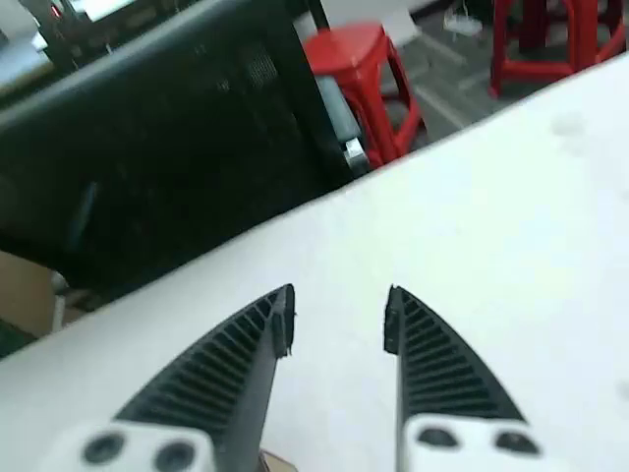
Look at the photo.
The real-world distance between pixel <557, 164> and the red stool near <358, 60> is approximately 32.5 in.
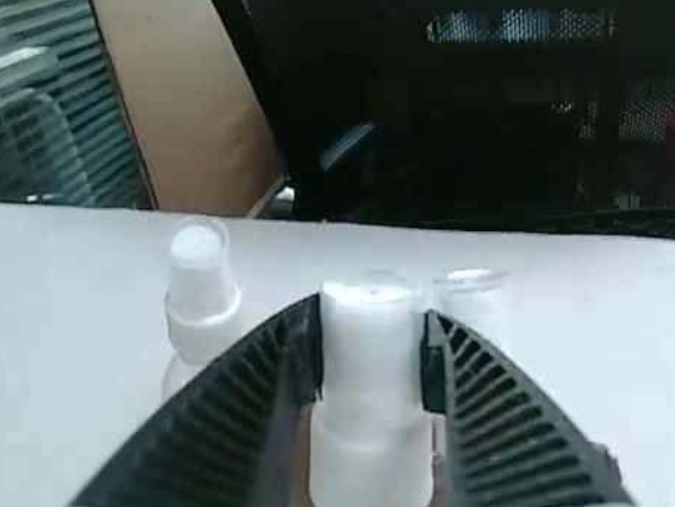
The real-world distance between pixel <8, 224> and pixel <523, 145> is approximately 18.6 in.
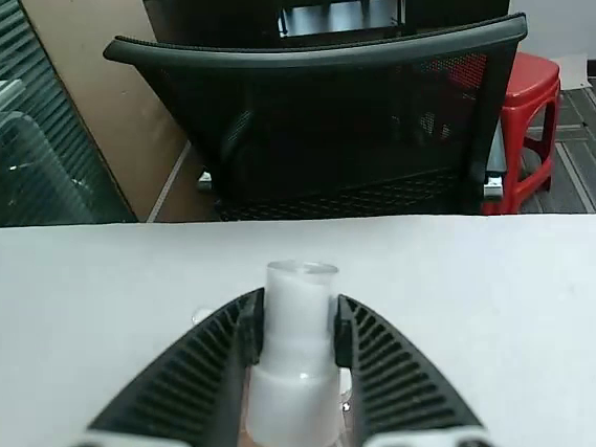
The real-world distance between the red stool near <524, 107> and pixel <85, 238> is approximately 41.6 in.
